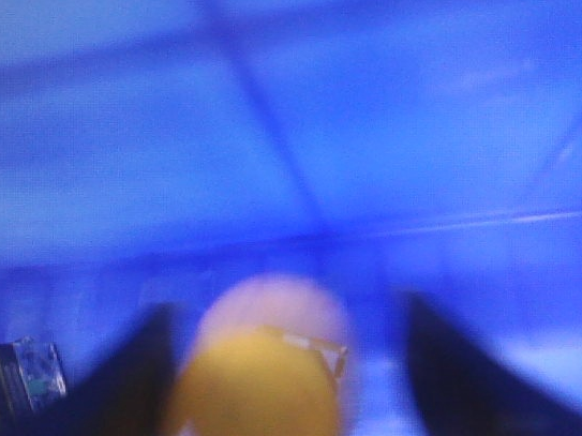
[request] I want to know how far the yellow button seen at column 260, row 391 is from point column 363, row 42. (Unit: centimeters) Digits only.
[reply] 7.0
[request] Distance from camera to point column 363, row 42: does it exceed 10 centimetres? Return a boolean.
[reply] False
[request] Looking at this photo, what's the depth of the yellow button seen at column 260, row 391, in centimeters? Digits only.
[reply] 10.9
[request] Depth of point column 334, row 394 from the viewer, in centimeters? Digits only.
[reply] 11.1
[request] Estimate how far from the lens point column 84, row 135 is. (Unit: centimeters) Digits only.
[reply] 10.5
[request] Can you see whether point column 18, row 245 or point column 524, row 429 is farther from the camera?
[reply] point column 18, row 245
